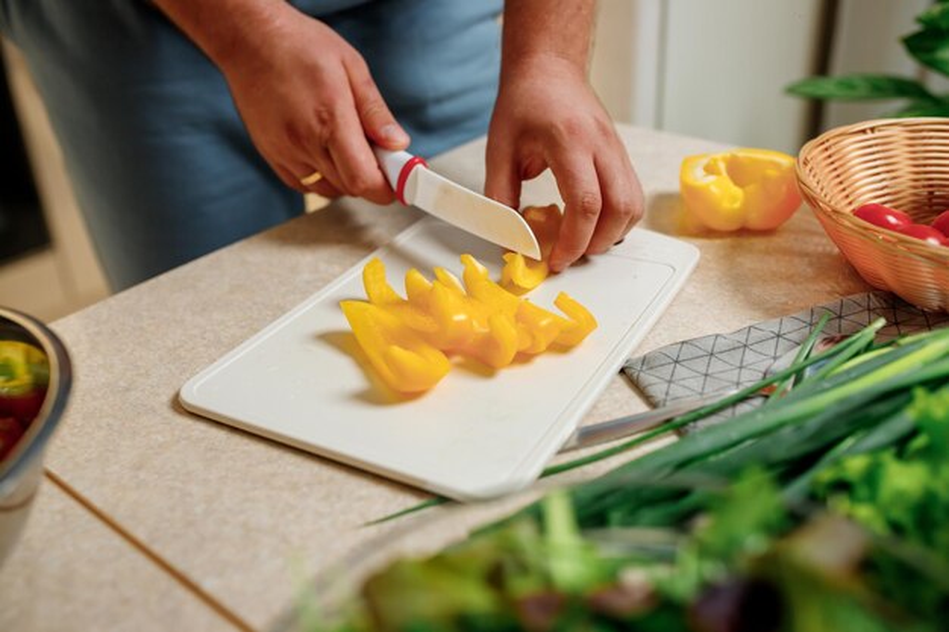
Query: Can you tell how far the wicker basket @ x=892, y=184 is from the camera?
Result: 93.0 cm
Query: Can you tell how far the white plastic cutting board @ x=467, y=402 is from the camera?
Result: 79.2 cm
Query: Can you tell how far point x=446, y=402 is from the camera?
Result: 79.3 cm
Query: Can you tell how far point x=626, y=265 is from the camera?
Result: 92.5 cm
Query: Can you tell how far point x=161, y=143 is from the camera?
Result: 112.9 cm
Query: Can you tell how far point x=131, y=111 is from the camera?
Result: 112.1 cm
